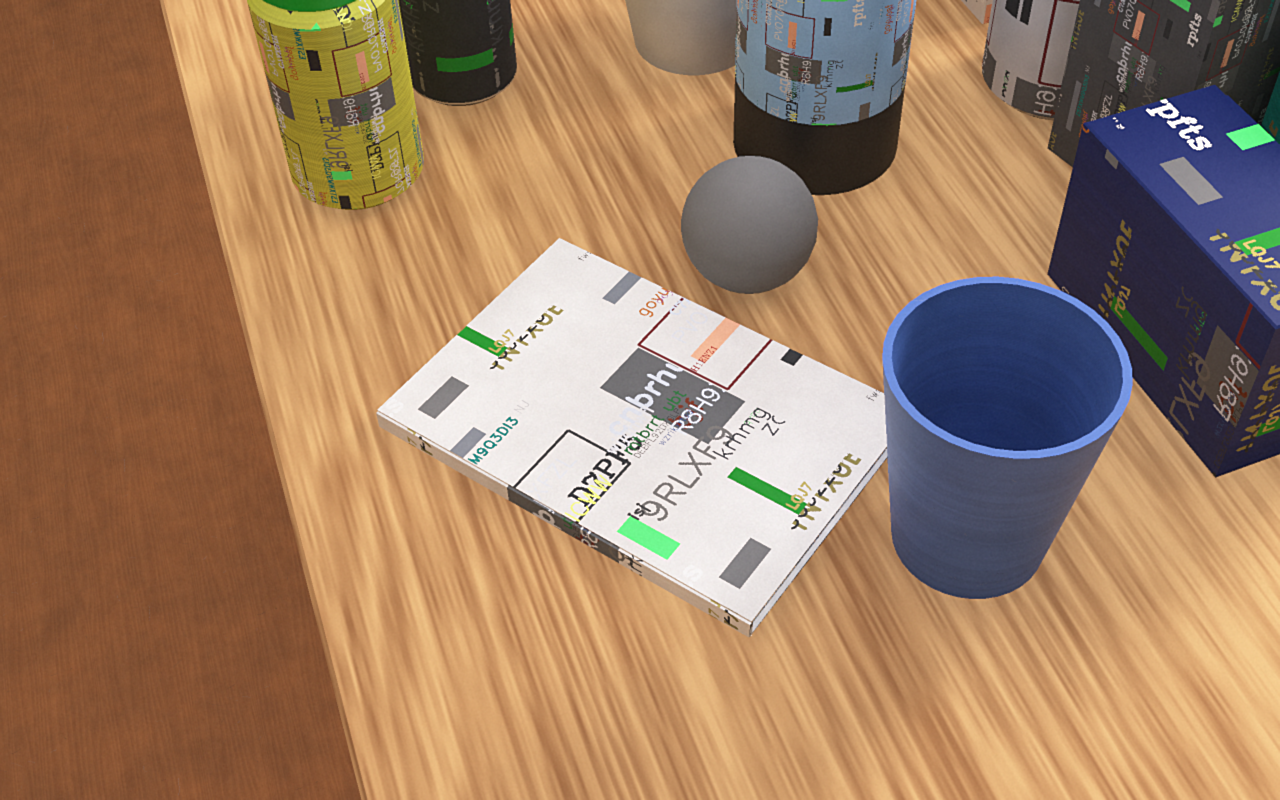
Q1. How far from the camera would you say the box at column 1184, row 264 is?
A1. The camera sees the box at column 1184, row 264 at a depth of 570mm.

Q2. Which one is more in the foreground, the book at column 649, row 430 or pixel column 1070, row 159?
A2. Out of the book at column 649, row 430 and pixel column 1070, row 159, closest to the camera is the book at column 649, row 430.

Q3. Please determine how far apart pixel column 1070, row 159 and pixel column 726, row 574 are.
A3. The real-world distance between pixel column 1070, row 159 and pixel column 726, row 574 is approximately 281mm.

